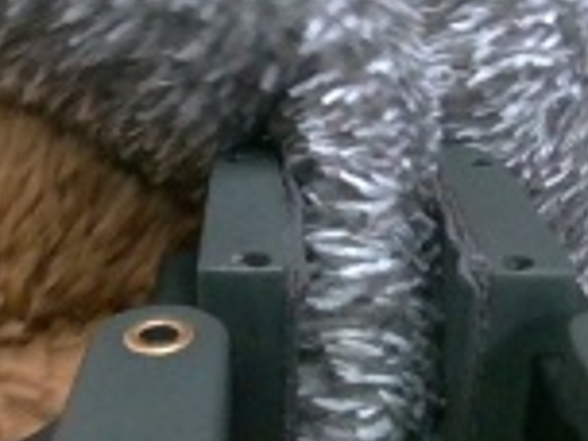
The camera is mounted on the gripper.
[request] Which object, pixel [272, 361] or the cloth @ [558, 9], has more distance to the camera?
a: pixel [272, 361] b: the cloth @ [558, 9]
[reply] b
[request] Distance from camera to pixel [446, 245]: does it exceed 20 cm?
a: No b: Yes
[reply] a
[request] Camera-to-pixel [493, 203] range?
a: 2.0 cm b: 20.0 cm c: 4.4 cm d: 9.3 cm
[reply] d
[request] Find the depth of pixel [1, 36].
a: 18.4 cm b: 66.7 cm c: 35.0 cm d: 9.7 cm
[reply] d
[request] Any idea how far pixel [342, 71] is from the cloth @ [558, 9]?
a: 6.2 cm b: 10.0 cm c: 2.4 cm d: 3.8 cm
[reply] d
[request] Can you tell how far pixel [326, 234] is from the camera?
a: 14.6 cm b: 9.3 cm
[reply] b
